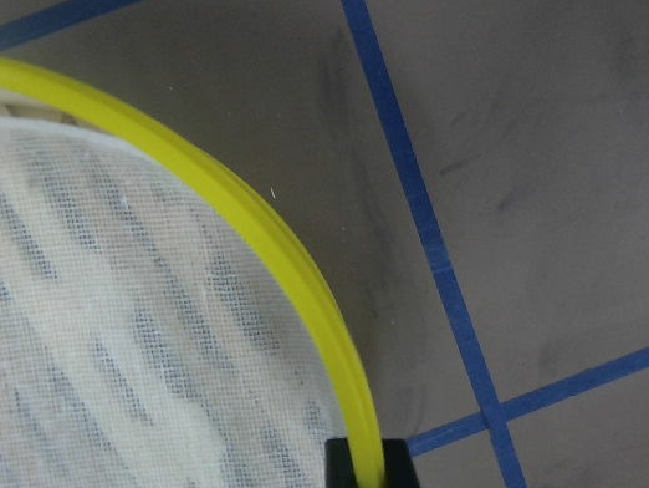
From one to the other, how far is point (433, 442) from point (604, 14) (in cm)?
21.3

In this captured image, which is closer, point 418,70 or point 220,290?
point 220,290

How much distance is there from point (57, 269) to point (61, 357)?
26 millimetres

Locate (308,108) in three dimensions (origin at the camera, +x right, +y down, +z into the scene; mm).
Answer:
(-7, -60, 256)

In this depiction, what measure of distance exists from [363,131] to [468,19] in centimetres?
6.7

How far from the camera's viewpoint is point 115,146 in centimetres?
15.5

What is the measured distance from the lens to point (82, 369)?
0.17 metres

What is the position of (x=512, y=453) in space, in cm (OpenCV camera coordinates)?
(9.2, 10.2, 27.7)

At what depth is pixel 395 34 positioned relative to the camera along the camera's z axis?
25.5 centimetres

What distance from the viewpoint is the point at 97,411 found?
0.17 m

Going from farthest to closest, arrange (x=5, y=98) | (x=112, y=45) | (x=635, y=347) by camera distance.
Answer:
1. (x=635, y=347)
2. (x=112, y=45)
3. (x=5, y=98)

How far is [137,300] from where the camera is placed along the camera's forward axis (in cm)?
16.4

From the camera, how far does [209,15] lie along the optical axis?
250 millimetres

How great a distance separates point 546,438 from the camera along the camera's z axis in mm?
278

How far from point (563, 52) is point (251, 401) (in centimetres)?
20.7

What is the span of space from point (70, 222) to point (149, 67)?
4.50 inches

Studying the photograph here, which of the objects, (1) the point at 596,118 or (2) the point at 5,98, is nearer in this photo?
(2) the point at 5,98

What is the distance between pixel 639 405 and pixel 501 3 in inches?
7.96

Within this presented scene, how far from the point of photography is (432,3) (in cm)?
25.5

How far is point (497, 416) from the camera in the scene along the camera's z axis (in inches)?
10.83

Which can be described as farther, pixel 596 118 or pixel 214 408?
pixel 596 118

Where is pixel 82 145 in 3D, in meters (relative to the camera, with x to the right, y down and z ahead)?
(-0.065, -0.027, 0.156)

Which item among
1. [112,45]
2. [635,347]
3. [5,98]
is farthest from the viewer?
[635,347]
